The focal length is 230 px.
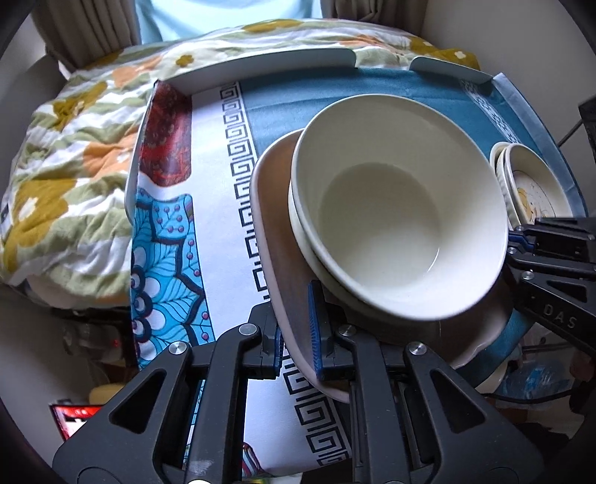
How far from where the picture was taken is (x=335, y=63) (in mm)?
251

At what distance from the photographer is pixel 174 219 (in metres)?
0.168

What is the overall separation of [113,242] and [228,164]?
1.056 feet

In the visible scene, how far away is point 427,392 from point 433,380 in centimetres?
1.2

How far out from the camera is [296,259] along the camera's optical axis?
10.1cm

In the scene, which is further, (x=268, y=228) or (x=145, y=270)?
(x=145, y=270)

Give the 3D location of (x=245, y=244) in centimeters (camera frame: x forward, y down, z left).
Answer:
(16.0, 1.2, 3.8)

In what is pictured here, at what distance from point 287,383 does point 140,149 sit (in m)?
0.213

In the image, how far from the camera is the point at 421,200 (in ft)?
0.430

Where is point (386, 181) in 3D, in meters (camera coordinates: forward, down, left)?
(0.134, -0.029, -0.055)

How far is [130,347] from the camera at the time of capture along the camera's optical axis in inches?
24.42

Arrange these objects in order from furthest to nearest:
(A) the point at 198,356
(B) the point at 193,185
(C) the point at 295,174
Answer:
(B) the point at 193,185
(C) the point at 295,174
(A) the point at 198,356

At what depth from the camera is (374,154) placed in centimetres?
13.2

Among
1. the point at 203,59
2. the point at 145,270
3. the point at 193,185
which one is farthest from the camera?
the point at 203,59

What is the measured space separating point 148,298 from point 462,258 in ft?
0.665

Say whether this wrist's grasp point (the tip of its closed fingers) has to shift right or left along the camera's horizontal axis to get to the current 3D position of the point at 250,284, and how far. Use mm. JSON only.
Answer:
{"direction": "left", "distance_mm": 32}

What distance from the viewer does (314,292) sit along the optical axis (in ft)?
0.309

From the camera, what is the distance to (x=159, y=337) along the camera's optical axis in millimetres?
126

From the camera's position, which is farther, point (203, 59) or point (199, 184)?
point (203, 59)

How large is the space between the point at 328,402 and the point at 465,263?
4.63 inches

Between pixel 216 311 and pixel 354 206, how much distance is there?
11.1cm

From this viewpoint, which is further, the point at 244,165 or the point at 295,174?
the point at 244,165

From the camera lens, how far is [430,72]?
279 mm

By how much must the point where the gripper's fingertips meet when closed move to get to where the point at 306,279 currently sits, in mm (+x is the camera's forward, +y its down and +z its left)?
(-31, -12, -4)

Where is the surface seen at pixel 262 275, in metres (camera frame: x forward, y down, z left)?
(0.152, 0.032, 0.025)

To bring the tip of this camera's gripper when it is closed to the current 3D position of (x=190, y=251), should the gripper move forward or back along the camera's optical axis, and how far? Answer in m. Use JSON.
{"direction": "forward", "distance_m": 0.026}

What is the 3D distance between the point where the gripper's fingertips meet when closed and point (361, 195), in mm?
65
